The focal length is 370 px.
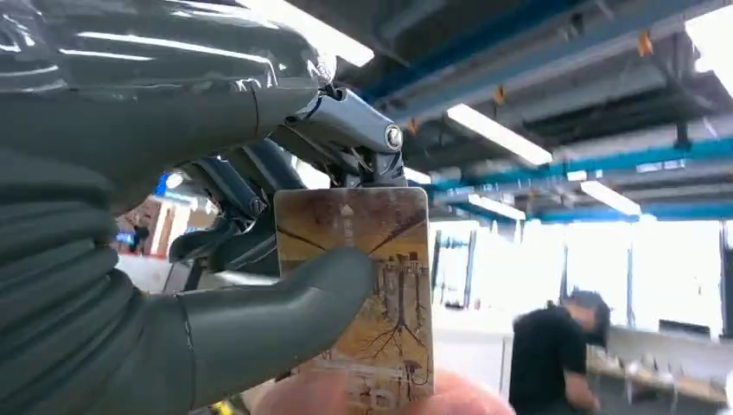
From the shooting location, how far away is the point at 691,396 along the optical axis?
173.9cm

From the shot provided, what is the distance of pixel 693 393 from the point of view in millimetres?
1739

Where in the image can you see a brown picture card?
[385, 251]
